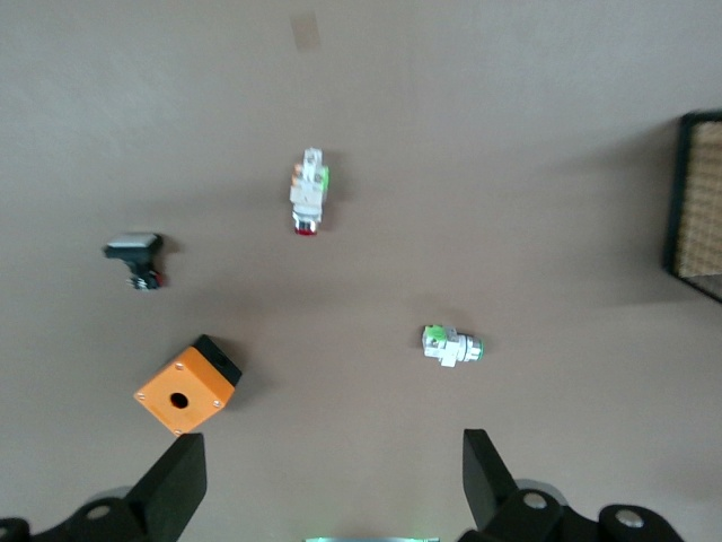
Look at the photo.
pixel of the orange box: (187,385)
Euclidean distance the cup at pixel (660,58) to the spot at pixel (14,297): not visible
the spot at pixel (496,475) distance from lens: 12 centimetres
